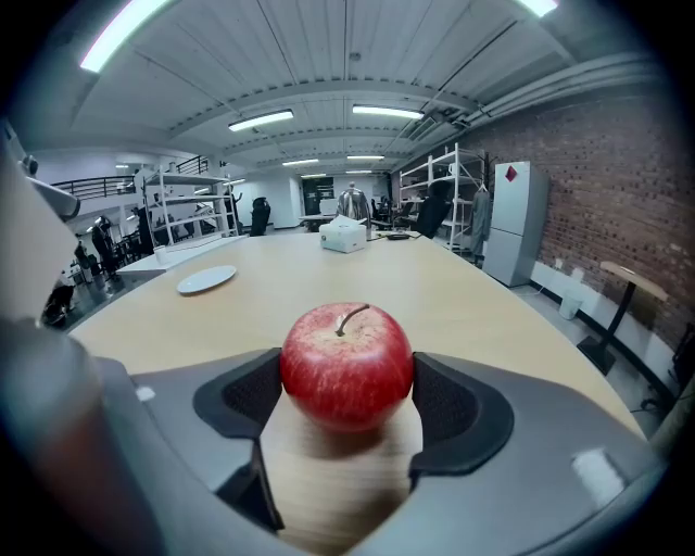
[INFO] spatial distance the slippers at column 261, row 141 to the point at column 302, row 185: Not found.
[INFO] the red apple depth: 0.2 ft.
